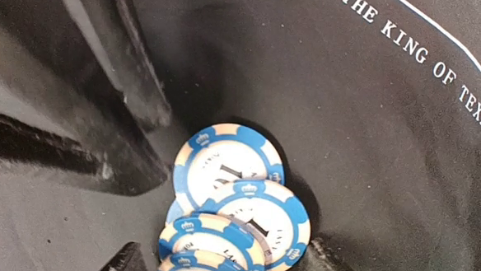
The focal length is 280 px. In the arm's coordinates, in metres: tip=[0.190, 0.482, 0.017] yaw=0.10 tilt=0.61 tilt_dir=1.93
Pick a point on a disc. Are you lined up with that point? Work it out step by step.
Disc: at (273, 216)
Where the gripper would land if lowered vertically: (223, 255)
Error right in the image ≈ 0.018 m
Error up in the image ≈ 0.017 m
Image right, in the arm's axes = (cos(yaw), sin(yaw)) = (cos(0.10), sin(0.10)) = (0.995, 0.100)
Image up, in the arm's axes = (-sin(yaw), cos(yaw)) = (-0.100, 0.995)
Move = error right × image right + error up × image up = 0.018 × (0.995, 0.100) + 0.017 × (-0.100, 0.995) = (0.016, 0.019) m
Goal = tip + move = (0.190, 0.482) + (0.016, 0.019) = (0.206, 0.501) m
Distance to move = √(0.016² + 0.019²) = 0.025 m
Lined up (within 0.02 m)? 0.025 ≥ 0.02, so no
